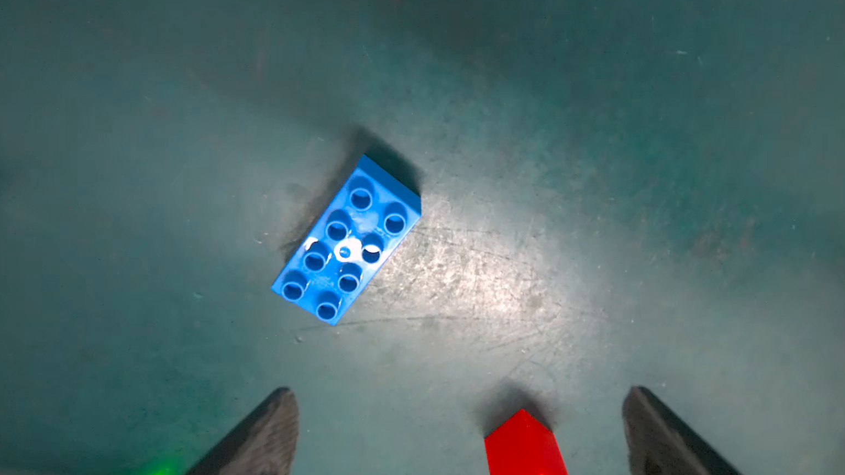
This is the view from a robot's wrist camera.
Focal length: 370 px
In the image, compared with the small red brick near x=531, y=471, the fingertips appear higher.
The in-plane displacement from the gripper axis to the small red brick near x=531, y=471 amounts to 1.4 in right and 4.3 in down.
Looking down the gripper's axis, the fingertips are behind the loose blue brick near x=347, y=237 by 2.5 in.
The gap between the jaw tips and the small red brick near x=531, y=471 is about 4.9 in.
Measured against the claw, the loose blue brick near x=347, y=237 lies left.
